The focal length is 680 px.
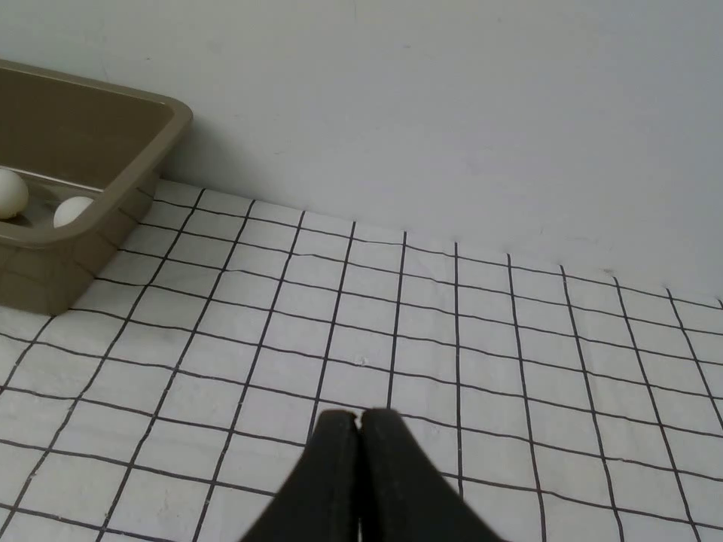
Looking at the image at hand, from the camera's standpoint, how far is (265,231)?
1.975 feet

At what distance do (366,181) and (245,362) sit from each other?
0.220 metres

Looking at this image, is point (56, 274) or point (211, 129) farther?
point (211, 129)

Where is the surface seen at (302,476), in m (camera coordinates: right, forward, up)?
(-0.008, 0.090, -0.027)

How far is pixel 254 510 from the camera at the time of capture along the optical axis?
37.9cm

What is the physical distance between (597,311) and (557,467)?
18.7 centimetres

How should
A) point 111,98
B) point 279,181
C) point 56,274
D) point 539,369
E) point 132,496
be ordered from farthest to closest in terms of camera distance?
point 279,181, point 111,98, point 539,369, point 56,274, point 132,496

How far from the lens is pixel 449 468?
1.397 ft

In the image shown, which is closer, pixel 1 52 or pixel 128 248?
pixel 128 248

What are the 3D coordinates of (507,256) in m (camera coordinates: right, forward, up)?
(0.133, 0.632, 0.013)

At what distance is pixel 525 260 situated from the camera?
631 millimetres

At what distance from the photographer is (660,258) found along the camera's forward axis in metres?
0.616

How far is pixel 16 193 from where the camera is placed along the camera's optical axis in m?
0.539

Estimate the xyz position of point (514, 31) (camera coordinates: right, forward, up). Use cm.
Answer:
(11.5, 52.3, 18.0)

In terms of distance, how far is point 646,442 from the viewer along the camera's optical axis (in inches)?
18.60

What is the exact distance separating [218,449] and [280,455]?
3.7cm

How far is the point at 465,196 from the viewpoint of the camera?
1.995 feet

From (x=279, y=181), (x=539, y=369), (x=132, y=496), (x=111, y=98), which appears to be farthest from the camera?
(x=279, y=181)

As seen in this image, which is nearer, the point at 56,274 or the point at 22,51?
the point at 56,274

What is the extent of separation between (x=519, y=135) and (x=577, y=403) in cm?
22.1

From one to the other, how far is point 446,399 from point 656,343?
7.93 inches

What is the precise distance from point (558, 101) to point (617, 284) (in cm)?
18.0

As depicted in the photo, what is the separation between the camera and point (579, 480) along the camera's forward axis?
1.428 ft
